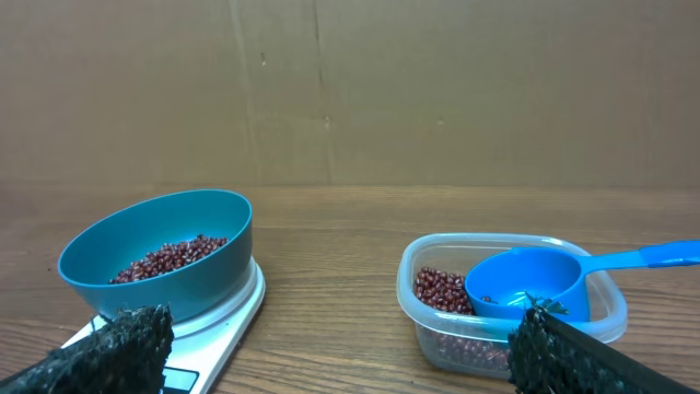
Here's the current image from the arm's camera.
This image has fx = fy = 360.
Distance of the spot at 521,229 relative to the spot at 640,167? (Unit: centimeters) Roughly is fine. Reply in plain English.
A string stretched from the spot at 640,167 to the spot at 521,229 would measure 24 centimeters.
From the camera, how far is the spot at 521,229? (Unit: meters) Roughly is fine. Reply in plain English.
In this image, the depth of the spot at 521,229 is roughly 0.47 meters.
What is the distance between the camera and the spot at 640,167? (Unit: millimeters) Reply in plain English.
The spot at 640,167 sits 538 millimeters from the camera.
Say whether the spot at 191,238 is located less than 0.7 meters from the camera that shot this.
Yes.
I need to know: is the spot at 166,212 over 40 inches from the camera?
No.
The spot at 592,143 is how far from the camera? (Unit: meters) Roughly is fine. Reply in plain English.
Seen from the camera, the spot at 592,143 lies at a depth of 0.54 meters.
